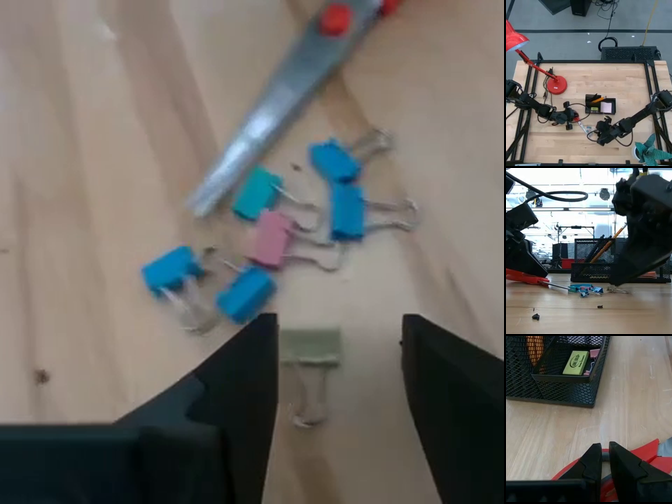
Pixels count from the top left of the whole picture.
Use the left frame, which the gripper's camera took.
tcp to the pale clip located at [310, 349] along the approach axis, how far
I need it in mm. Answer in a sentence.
The approach depth from the fingertips to the pale clip located at [310, 349] is about 7 millimeters.
